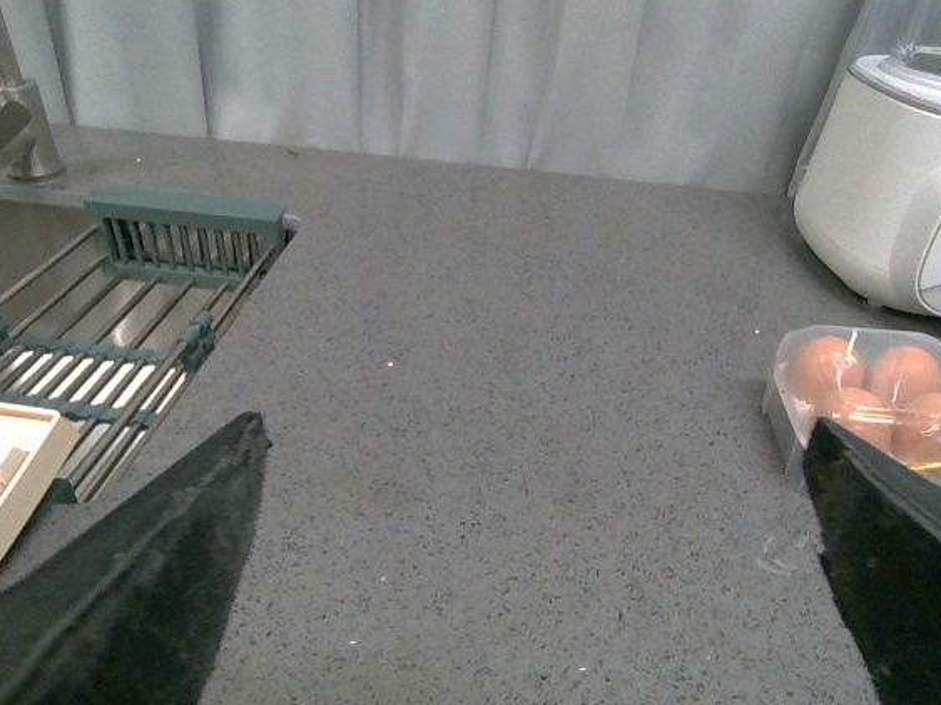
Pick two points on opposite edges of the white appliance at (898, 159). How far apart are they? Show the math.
Physical size ≈ 20.7 cm
Edges: (898, 54), (898, 308)
Size in pixels = 308 - 54 = 254 px
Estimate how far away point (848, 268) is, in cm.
54.1
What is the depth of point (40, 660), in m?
0.057
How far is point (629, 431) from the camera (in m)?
0.406
